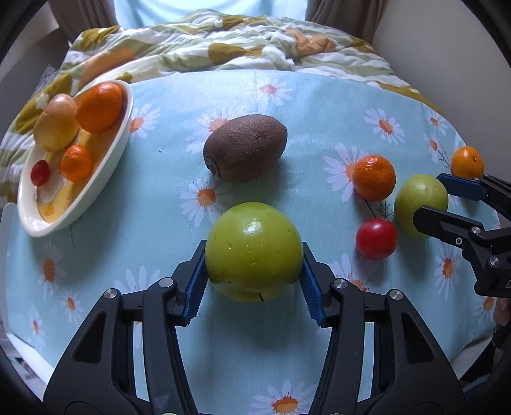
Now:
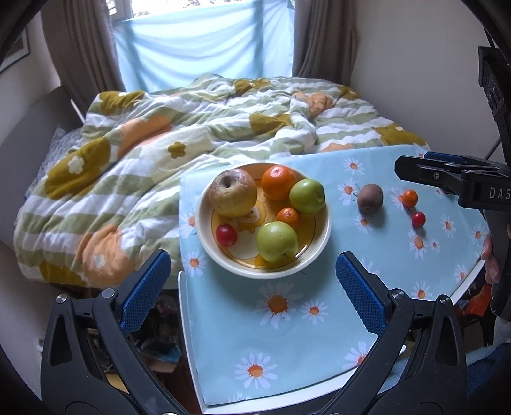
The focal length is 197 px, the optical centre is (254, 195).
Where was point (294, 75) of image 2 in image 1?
[307, 20]
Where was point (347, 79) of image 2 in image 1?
[369, 37]
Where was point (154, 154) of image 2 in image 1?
hidden
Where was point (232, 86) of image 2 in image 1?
[220, 20]
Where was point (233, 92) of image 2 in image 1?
[219, 25]
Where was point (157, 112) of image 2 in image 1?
[121, 44]
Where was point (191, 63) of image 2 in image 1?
[190, 0]
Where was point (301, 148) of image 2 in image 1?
hidden
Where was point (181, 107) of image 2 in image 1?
[150, 38]
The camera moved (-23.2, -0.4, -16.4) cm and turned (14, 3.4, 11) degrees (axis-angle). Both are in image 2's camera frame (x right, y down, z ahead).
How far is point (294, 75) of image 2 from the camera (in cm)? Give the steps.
Match in image 1: (307, 20)
Lens distortion: too large to triangulate
Depth ≈ 132.4 cm
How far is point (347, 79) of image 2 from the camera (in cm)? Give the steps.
Match in image 1: (369, 37)
Lens distortion: too large to triangulate
Depth ≈ 121.2 cm
